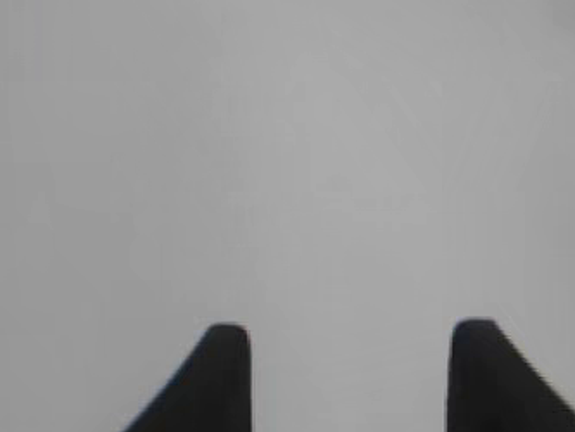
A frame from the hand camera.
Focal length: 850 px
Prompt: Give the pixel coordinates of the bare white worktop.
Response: (209, 97)

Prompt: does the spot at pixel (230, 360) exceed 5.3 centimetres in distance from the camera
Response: yes

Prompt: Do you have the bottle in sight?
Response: no

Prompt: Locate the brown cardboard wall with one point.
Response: not in the image

